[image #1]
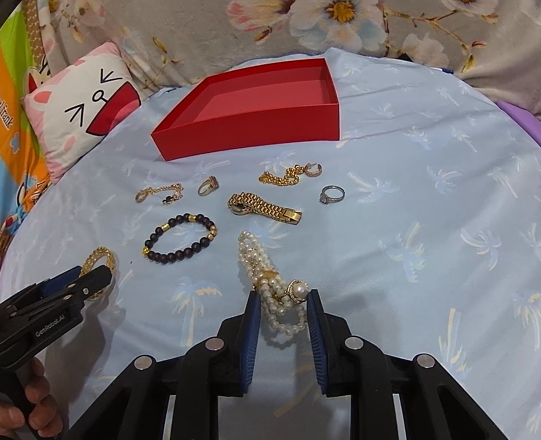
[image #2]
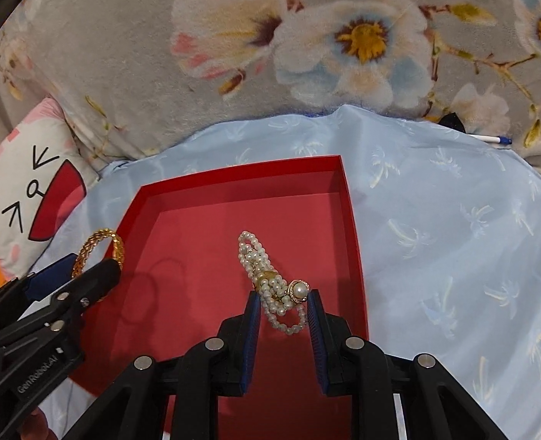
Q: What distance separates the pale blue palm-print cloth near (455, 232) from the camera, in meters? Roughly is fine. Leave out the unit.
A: 0.18
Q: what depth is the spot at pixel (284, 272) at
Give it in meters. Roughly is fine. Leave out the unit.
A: 0.21
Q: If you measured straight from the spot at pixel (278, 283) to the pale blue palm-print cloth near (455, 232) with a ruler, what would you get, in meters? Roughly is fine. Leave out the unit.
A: 0.19
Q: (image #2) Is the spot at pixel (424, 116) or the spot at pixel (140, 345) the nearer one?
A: spot at pixel (140, 345)
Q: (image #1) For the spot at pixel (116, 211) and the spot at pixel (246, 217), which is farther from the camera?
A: spot at pixel (116, 211)
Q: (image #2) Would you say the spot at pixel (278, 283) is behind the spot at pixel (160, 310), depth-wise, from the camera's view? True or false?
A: false
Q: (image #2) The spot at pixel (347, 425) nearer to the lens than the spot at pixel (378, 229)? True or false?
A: true
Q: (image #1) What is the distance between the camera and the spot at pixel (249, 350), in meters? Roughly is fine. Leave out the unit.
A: 0.08
